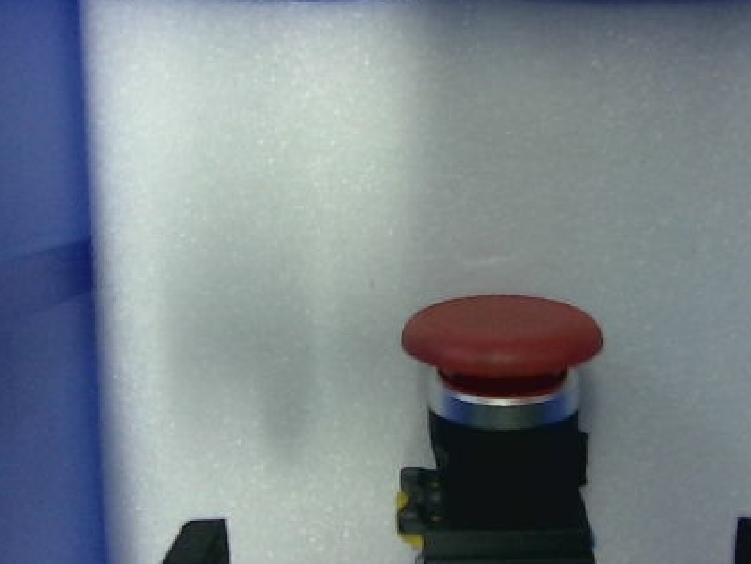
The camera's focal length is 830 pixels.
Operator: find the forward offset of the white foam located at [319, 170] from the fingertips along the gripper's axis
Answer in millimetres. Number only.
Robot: 25
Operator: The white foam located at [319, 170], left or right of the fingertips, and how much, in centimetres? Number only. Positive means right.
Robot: -3.5
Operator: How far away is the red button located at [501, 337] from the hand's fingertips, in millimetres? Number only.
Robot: 41
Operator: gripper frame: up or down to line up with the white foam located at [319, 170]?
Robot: up
